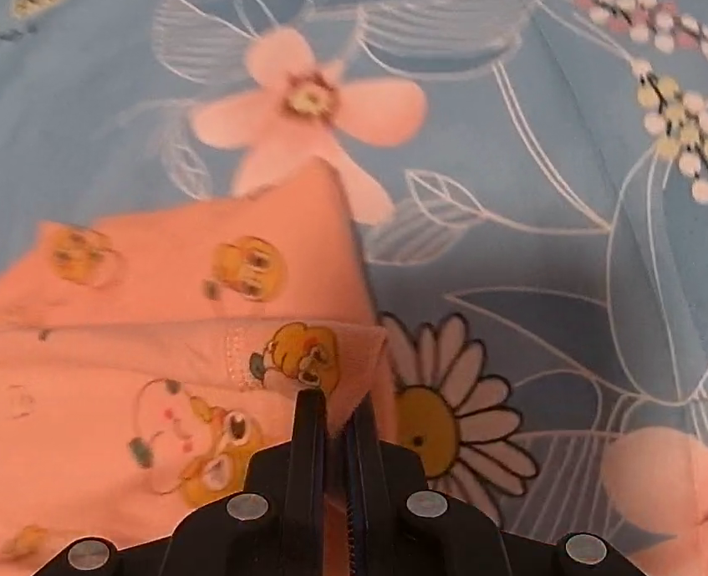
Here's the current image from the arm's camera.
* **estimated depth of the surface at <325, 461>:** 10cm
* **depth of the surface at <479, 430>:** 14cm
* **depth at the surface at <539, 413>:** 13cm
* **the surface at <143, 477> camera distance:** 14cm
